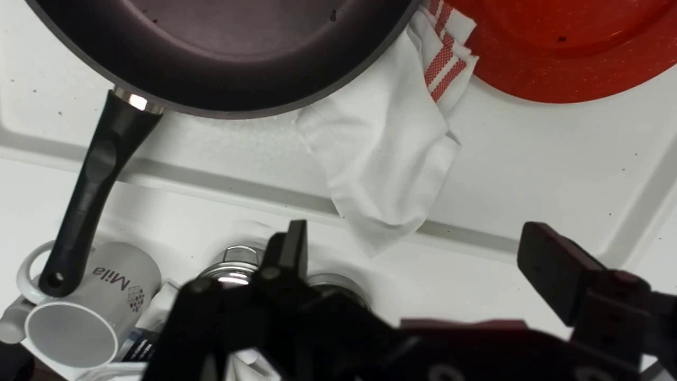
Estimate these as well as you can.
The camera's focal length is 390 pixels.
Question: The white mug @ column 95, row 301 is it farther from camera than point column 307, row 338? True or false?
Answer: True.

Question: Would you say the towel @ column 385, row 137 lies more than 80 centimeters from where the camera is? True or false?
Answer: False.

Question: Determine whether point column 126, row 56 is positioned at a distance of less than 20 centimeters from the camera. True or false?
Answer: False.

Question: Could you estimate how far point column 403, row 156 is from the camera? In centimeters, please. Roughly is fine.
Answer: 37 centimeters.

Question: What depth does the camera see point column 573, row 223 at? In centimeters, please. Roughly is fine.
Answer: 40 centimeters.

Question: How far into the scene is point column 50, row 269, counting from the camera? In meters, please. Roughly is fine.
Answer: 0.33 meters.

